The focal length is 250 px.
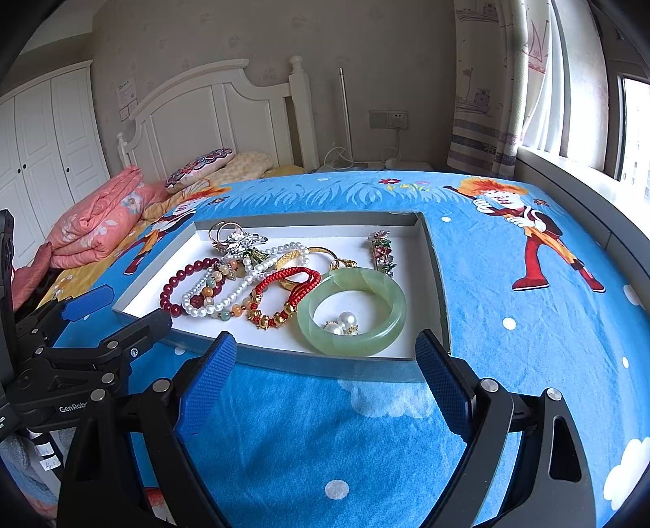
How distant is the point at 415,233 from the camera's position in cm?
24.7

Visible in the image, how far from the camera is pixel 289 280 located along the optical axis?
0.213 metres

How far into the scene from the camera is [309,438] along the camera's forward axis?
11.9cm

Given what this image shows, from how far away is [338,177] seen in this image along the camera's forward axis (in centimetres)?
45.8

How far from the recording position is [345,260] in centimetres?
22.4

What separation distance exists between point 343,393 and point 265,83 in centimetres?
130.3

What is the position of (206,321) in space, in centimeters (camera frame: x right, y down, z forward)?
(-10.5, 4.6, 19.8)

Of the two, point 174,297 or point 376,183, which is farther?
point 376,183

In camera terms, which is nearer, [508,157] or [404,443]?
[404,443]

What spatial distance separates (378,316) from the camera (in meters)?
0.183

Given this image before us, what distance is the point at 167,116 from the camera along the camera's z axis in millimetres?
1079

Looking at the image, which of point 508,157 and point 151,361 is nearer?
point 151,361

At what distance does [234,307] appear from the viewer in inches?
7.76

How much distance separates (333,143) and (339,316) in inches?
43.42

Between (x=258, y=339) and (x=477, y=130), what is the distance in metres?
0.874

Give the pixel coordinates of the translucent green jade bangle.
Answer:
(352, 311)

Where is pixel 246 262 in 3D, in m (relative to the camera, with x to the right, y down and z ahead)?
(-0.077, -0.006, 0.231)

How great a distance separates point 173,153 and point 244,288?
5.100 feet
